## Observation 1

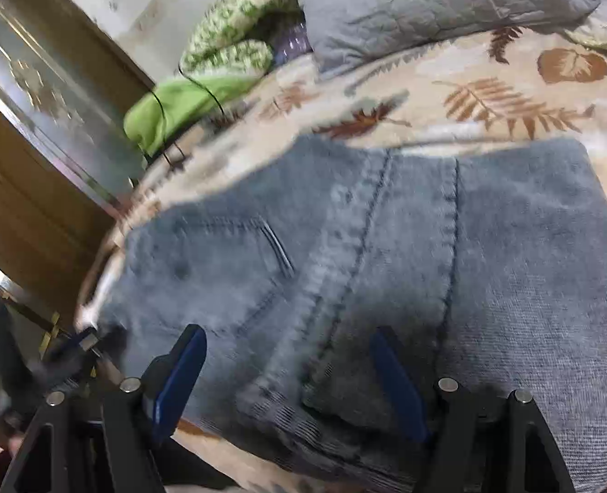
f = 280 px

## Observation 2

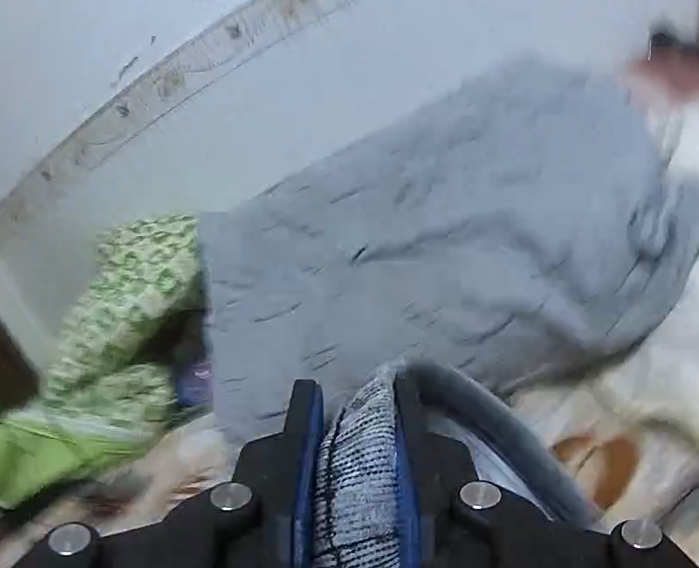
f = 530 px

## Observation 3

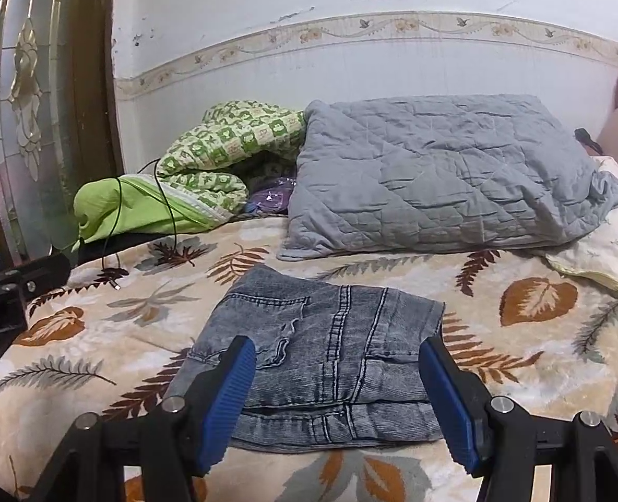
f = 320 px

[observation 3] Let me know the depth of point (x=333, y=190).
0.56 m.

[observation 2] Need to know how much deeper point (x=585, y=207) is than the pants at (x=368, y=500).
0.36 m.

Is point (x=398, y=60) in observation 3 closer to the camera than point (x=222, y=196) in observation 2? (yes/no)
Yes.

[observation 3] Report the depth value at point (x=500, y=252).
0.49 m.

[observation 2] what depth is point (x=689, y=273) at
0.40 m.

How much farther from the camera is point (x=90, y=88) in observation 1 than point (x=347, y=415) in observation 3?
0.56 m.

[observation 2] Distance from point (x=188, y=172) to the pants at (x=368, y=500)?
1.02 m.

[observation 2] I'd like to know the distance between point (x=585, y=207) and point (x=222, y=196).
0.76 m.

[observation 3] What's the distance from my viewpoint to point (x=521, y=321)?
0.33 m.

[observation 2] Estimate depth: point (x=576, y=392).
0.50 m.

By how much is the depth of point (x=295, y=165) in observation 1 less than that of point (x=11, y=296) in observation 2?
1.05 m.

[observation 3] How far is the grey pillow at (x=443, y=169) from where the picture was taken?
0.50 m.

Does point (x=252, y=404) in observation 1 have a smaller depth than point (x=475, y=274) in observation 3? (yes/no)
Yes.

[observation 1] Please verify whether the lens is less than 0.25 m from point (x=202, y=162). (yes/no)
No.

